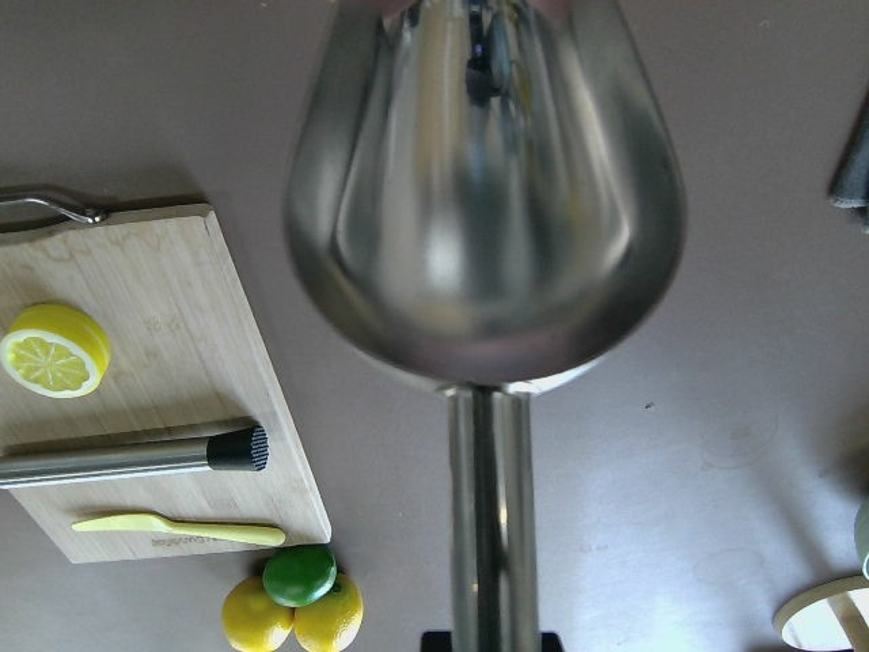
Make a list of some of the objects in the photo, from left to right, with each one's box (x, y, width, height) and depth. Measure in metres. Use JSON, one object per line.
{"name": "wooden cutting board", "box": [0, 205, 330, 357], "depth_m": 0.378}
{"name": "yellow lemon", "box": [0, 303, 110, 95], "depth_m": 0.379}
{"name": "metal muddler", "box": [0, 425, 267, 64], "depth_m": 0.436}
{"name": "yellow knife", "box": [72, 513, 213, 33], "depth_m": 0.527}
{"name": "yellow lemon", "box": [221, 577, 72, 75], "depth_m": 0.561}
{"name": "green lime", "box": [262, 545, 75, 62], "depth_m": 0.543}
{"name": "yellow lemon", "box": [295, 575, 69, 77], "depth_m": 0.564}

